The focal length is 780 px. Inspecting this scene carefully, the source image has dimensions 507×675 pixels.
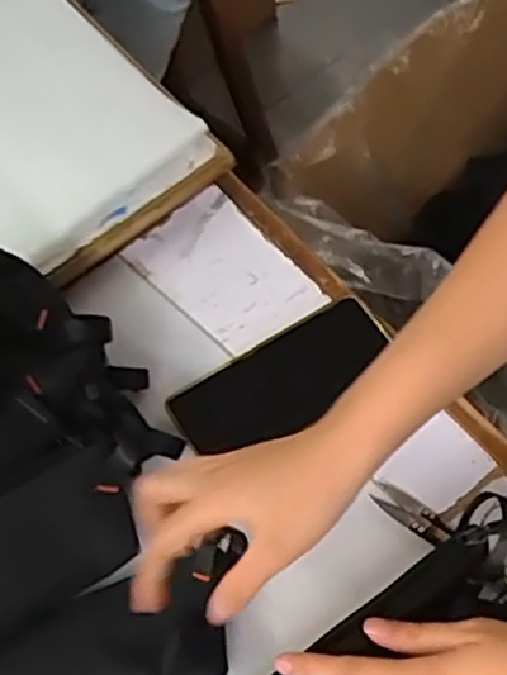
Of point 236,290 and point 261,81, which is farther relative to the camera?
point 261,81

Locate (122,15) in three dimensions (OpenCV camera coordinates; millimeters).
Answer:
(-131, -329, 927)

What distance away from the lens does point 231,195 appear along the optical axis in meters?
0.682

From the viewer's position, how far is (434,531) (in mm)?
513

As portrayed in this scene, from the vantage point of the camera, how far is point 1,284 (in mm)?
512

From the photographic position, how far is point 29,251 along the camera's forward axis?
606 mm

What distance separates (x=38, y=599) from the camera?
49.5 centimetres

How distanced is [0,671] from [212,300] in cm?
30.7

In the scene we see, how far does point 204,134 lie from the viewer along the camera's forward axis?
2.077ft

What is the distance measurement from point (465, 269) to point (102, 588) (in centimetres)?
31.2

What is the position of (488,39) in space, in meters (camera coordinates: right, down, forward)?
(0.302, -0.370, 1.043)

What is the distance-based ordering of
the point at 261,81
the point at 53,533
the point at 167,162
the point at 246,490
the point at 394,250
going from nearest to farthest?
the point at 246,490 < the point at 53,533 < the point at 167,162 < the point at 394,250 < the point at 261,81

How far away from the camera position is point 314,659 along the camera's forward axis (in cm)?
39.6

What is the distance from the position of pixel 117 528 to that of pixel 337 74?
1.430 m

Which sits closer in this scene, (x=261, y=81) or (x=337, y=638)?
(x=337, y=638)

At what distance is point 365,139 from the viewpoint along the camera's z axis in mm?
975

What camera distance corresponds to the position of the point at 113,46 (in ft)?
2.365

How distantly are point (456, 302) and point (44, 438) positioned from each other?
27.1 cm

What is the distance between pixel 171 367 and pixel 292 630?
8.49 inches

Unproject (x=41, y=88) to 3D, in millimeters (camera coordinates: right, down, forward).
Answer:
(-161, -188, 686)

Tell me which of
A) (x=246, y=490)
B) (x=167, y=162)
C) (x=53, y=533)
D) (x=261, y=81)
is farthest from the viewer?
(x=261, y=81)

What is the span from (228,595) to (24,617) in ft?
0.554

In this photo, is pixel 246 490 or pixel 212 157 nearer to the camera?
pixel 246 490
